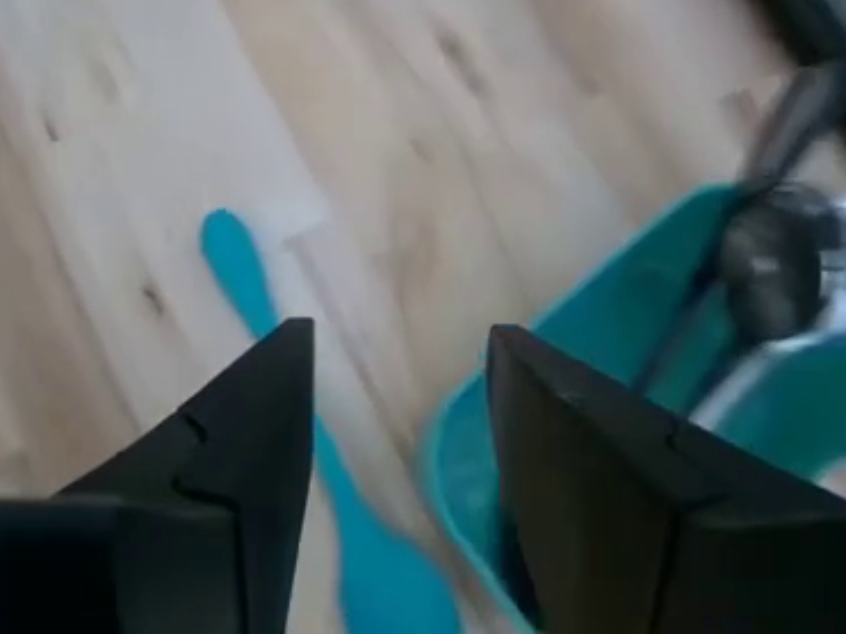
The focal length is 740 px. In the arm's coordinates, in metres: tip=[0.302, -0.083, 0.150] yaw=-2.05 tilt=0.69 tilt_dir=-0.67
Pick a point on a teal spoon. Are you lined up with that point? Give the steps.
Teal spoon: pixel (397, 600)
Spot straight below the gripper: (295, 422)
Offset right in the image ≈ 0.036 m
Offset up in the image ≈ -0.058 m
Image right, in the arm's axes = (cos(yaw), sin(yaw)) = (cos(-2.05), sin(-2.05)) = (-0.461, -0.887)
Image up, in the arm's axes = (-sin(yaw), cos(yaw)) = (0.887, -0.461)
Move = offset right * image right + offset up * image up = 0.036 * (-0.461, -0.887) + (-0.058) * (0.887, -0.461) = (-0.068, -0.005) m
New position = tip + move = (0.302, -0.083) + (-0.068, -0.005) = (0.234, -0.088) m
Length of the move = sqrt((-0.068)^2 + (-0.005)^2) = 0.068 m
Lined up (within 0.02 m)? 0.068 >= 0.02, so no
